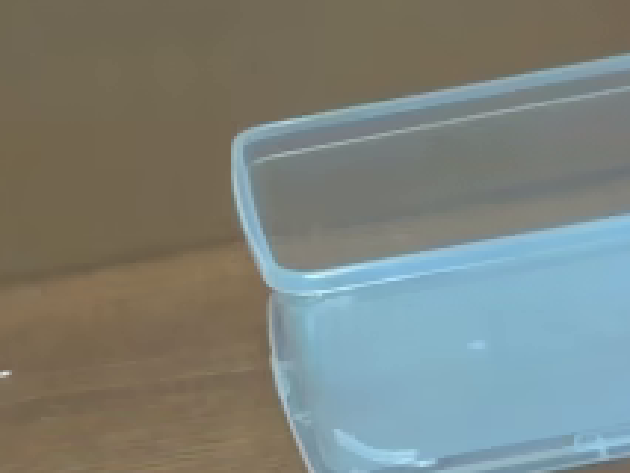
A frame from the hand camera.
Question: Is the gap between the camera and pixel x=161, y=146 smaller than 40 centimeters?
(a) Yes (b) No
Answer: (b)

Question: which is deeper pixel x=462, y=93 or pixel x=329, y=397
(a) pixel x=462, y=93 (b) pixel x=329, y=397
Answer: (a)

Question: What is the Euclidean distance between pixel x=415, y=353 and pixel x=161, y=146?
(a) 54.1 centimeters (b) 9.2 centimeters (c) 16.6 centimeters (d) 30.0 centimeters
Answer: (d)

